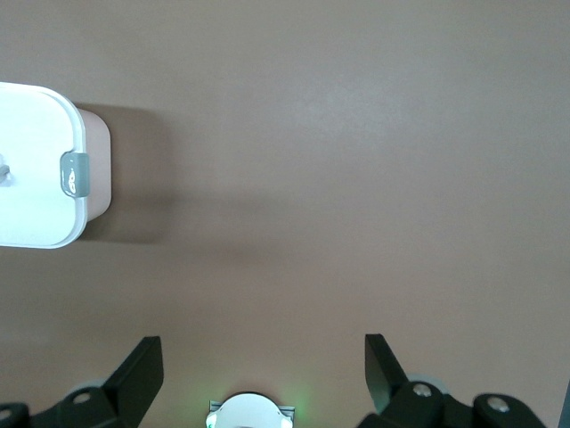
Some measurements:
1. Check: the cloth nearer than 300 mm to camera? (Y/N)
not in view
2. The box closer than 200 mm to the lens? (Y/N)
N
